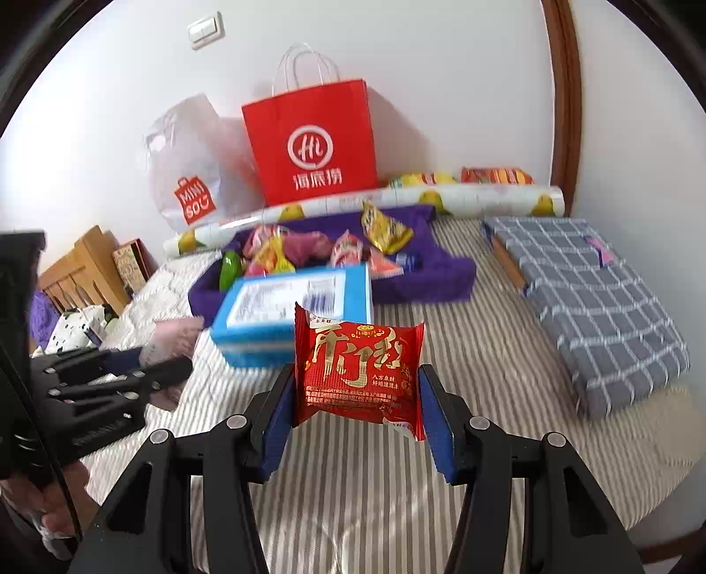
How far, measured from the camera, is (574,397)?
181 millimetres

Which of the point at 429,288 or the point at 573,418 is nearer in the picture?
the point at 573,418

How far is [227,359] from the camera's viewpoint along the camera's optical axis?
0.834ft

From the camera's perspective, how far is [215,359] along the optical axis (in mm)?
280

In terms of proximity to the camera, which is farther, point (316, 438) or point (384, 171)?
point (384, 171)

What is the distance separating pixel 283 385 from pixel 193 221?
1.819 feet

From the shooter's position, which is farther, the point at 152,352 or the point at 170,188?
the point at 170,188

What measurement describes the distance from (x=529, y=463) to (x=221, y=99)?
0.728m

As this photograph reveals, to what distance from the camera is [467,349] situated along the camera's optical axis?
0.250 m

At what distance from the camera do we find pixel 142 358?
0.131 m

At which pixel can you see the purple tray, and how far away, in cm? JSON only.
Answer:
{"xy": [441, 274], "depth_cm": 28.8}

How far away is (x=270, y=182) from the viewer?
1.578 ft

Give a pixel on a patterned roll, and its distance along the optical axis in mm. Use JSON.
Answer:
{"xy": [441, 198], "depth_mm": 439}

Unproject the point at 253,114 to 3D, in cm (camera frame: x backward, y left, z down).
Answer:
(-38.1, 19.2, -33.9)

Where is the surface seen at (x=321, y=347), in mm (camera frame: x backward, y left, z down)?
(-112, 16, 19)

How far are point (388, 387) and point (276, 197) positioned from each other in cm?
50.4

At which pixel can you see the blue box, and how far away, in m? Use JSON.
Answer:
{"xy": [247, 342], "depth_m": 0.238}

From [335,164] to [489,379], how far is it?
0.428 metres

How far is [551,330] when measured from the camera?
22.9cm

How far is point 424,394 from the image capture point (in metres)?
0.097
